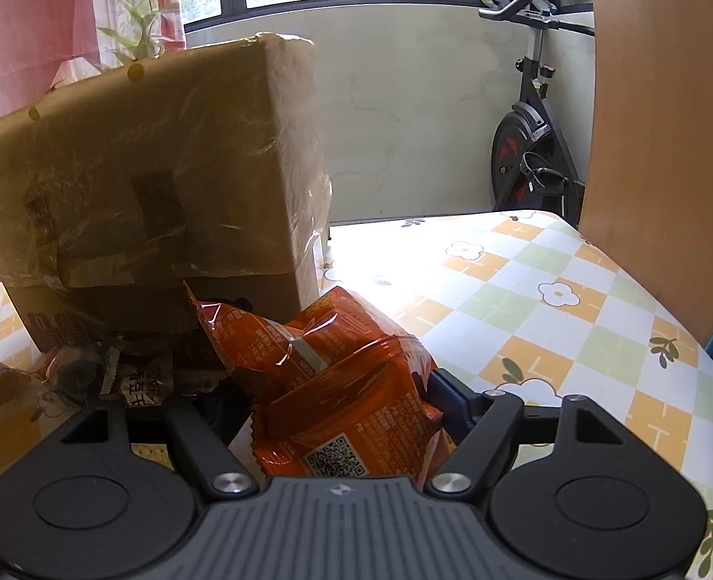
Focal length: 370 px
Question: Is pixel (342, 41) nearer to the camera than pixel (581, 97), or the other way round?
Answer: Pixel (581, 97).

Question: Estimate the distance between the camera and pixel (293, 5). [m]
Answer: Approximately 1.24 meters.

Question: Would pixel (113, 79) be more than 0.09 meters from the camera in this shot?
Answer: Yes.

Question: What is the distance between the camera and pixel (643, 409), in m?
Answer: Approximately 0.19 meters.

Question: Report the depth value at pixel (375, 20). [m]
Answer: Approximately 1.20 meters.

